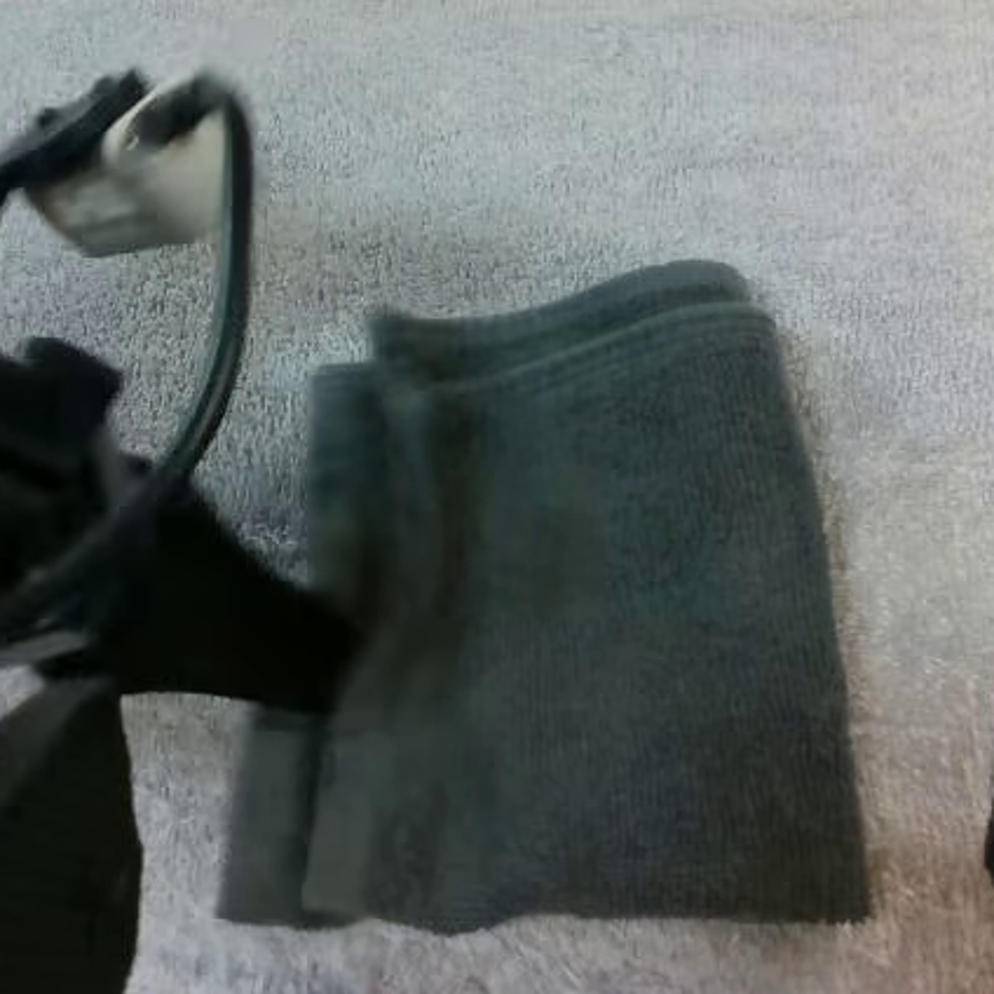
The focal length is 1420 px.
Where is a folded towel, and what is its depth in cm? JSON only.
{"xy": [622, 598], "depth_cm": 35.9}
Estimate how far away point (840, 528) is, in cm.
35.5
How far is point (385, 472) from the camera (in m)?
0.388
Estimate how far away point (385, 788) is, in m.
0.360
